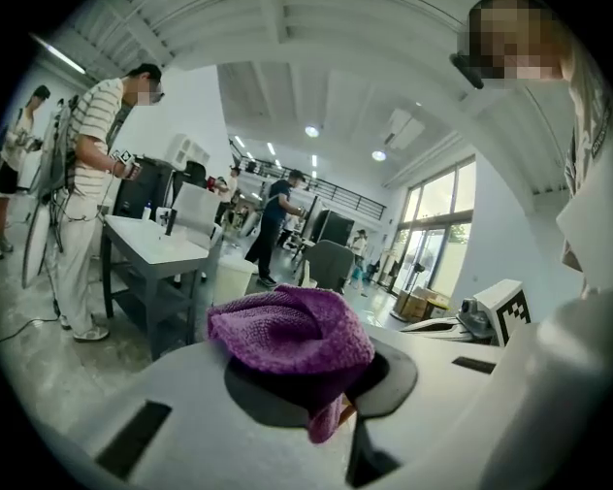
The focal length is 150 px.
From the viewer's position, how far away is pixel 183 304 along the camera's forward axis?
764 mm

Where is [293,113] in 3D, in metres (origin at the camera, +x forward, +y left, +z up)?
(4.391, 0.538, 4.903)

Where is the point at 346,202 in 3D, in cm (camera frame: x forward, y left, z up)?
(622.9, -177.1, 189.9)

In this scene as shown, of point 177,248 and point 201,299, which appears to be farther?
point 201,299

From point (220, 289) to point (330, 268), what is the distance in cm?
90.6

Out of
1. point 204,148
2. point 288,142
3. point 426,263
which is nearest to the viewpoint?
point 204,148

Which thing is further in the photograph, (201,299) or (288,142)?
(288,142)

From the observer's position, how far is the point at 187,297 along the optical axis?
82.9cm

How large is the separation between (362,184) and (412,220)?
2.789m

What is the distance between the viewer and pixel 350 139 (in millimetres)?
4970

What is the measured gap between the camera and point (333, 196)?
6.231 meters

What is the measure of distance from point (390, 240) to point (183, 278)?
6.086 meters

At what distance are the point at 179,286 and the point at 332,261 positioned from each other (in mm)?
1314

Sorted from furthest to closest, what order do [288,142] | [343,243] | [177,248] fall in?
1. [288,142]
2. [343,243]
3. [177,248]

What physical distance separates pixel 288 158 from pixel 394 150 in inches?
169.52

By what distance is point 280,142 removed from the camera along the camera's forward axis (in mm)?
5310

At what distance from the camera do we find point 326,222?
184.2 cm

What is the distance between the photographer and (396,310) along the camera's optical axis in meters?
2.637

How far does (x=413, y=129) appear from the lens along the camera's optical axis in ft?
10.193

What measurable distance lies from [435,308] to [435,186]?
3.933 meters

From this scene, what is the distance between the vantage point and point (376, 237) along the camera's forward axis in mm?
6046

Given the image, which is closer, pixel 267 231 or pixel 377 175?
pixel 267 231

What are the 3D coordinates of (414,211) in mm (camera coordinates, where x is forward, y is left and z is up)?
(4547, -3933, 1257)
